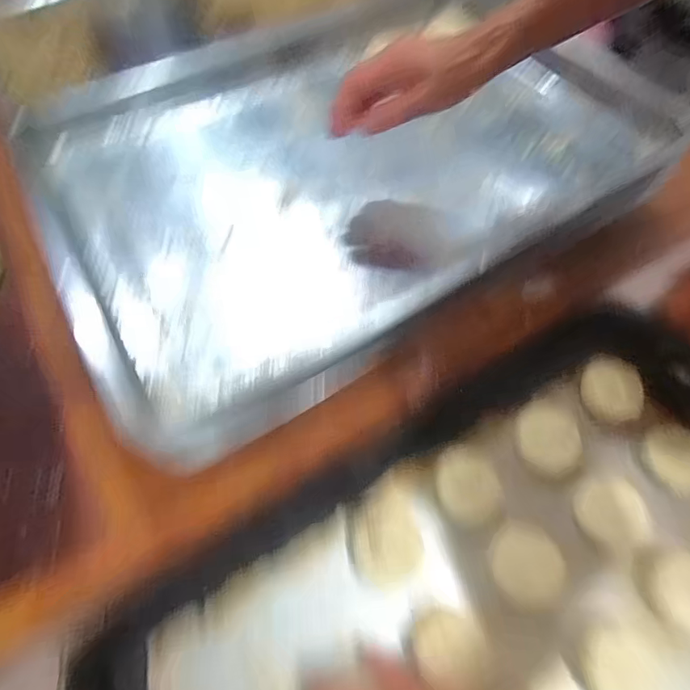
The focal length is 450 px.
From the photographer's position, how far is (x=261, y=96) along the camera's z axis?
20.73 inches

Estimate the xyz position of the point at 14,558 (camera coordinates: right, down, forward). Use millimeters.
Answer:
(-253, 163, 348)

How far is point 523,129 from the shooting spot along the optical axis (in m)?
0.528

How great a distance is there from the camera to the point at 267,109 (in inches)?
20.81

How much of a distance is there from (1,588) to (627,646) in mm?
489

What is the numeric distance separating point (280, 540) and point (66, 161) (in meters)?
0.435

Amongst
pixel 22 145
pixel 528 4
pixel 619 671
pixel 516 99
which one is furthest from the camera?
pixel 516 99

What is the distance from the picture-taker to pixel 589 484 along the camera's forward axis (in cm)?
44.0

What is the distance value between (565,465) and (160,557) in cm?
36.8

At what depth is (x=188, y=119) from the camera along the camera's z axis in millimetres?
508

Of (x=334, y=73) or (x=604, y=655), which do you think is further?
(x=334, y=73)

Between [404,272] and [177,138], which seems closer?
[404,272]

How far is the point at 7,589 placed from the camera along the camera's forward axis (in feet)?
1.115

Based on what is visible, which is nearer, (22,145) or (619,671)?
(619,671)

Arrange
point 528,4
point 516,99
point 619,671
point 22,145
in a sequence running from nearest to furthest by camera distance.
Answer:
point 528,4, point 619,671, point 22,145, point 516,99

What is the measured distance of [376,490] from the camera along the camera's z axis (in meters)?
0.425

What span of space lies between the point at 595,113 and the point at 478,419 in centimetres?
37.7

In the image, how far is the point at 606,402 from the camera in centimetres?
46.4

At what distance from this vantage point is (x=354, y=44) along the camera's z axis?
55.7 cm

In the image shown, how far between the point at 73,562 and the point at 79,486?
57 mm

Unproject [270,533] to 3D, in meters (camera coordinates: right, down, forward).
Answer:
(-0.066, 0.166, 0.406)

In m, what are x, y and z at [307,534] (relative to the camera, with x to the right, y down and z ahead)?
(-0.034, 0.169, 0.413)

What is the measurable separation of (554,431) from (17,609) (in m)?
0.469
